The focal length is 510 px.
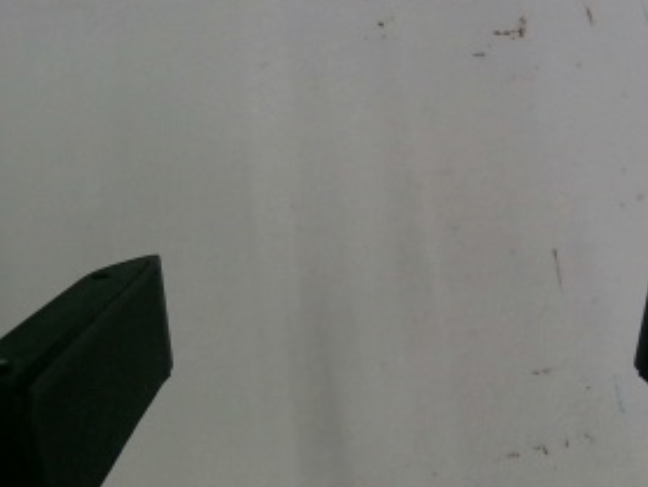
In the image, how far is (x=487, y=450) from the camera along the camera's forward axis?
0.180 m

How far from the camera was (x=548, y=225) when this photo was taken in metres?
0.192

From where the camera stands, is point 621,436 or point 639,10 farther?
point 639,10

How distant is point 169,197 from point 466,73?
0.125 m

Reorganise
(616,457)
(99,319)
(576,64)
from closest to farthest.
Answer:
(99,319), (616,457), (576,64)

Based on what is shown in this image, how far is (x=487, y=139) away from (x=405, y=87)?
38 mm

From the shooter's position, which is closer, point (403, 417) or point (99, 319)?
point (99, 319)

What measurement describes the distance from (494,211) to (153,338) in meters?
0.142

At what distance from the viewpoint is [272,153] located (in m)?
0.196

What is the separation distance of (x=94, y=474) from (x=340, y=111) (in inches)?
6.13

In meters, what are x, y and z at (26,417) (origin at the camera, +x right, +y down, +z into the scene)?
(-0.034, 0.020, 0.060)

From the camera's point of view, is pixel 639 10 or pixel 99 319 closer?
pixel 99 319

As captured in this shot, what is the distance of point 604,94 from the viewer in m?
0.199

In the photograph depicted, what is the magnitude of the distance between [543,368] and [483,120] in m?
0.098

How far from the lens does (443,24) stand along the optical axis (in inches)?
7.99

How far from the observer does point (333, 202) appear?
0.193 metres

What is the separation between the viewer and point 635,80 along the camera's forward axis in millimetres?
200

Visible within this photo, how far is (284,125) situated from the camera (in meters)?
0.197

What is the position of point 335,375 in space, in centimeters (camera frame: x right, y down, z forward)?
(0.5, 4.8, 18.4)

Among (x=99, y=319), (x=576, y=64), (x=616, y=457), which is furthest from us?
(x=576, y=64)

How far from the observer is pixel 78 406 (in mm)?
69

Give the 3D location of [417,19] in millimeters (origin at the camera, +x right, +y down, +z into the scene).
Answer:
(38, -90, 203)

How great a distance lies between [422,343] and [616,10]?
0.527 feet
